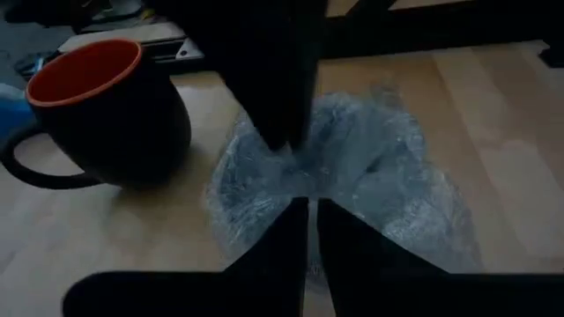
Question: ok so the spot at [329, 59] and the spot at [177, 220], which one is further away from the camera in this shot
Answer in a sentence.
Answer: I think the spot at [329, 59].

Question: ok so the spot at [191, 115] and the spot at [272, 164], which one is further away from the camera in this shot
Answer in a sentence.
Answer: I think the spot at [191, 115].

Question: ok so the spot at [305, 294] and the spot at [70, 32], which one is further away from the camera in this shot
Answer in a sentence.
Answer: I think the spot at [70, 32].

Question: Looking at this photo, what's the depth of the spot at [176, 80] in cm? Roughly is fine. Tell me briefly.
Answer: Estimated at 38 centimeters.

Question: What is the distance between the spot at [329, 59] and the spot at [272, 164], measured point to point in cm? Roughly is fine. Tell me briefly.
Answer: Just about 25 centimeters.

